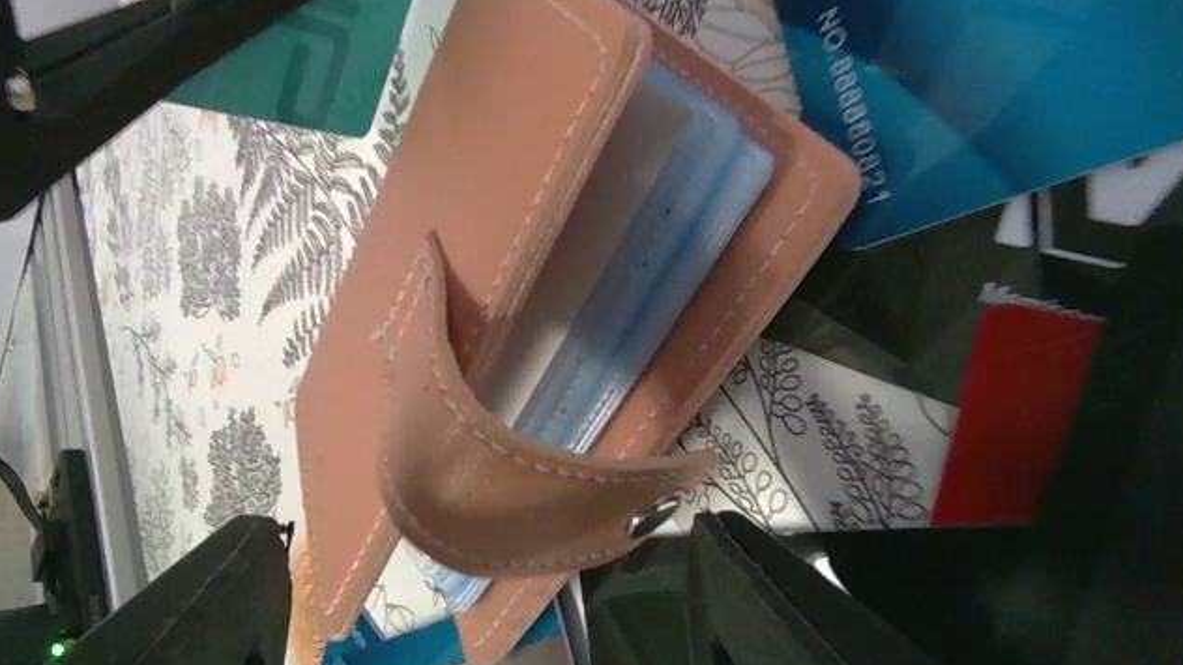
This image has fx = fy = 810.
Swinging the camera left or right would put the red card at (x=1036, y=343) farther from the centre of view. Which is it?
left
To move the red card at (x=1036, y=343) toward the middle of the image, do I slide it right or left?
left
